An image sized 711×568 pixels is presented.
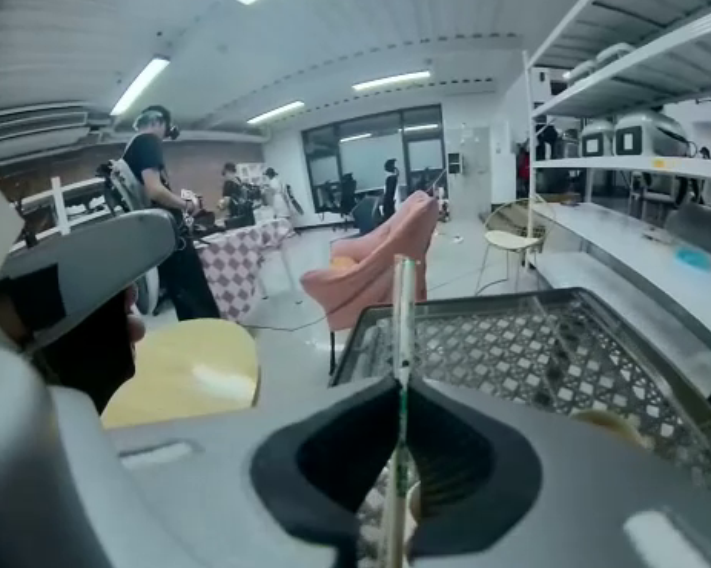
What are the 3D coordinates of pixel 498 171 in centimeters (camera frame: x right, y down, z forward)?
(274.5, -221.0, 360.0)

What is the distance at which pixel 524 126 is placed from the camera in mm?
3074

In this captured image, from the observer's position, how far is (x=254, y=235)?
5.351ft

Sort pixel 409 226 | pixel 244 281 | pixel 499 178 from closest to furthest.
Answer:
1. pixel 409 226
2. pixel 244 281
3. pixel 499 178

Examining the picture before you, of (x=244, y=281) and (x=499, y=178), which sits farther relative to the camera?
(x=499, y=178)

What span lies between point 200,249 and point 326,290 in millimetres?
851

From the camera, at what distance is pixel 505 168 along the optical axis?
11.562 ft

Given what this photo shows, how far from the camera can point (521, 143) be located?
3240 millimetres

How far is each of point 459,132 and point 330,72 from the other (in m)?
2.594

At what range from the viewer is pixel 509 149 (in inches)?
132.68

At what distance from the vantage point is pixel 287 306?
207.6 cm

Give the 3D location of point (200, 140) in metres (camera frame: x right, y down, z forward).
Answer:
(-2.867, -2.414, 3.381)

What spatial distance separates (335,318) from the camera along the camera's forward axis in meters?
1.219

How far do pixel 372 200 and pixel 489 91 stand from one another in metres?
3.842

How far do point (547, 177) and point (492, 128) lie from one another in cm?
150.1

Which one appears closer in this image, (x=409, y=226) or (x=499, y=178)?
(x=409, y=226)

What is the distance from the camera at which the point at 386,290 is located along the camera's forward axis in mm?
1078

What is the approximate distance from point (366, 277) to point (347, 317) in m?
0.265

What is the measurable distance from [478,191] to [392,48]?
9.814 feet

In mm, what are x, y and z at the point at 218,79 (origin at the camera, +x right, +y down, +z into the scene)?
(-2021, -2672, 2302)

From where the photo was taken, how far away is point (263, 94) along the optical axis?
3.065 meters

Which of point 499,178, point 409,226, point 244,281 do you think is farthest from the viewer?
point 499,178

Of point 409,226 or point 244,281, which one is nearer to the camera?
point 409,226
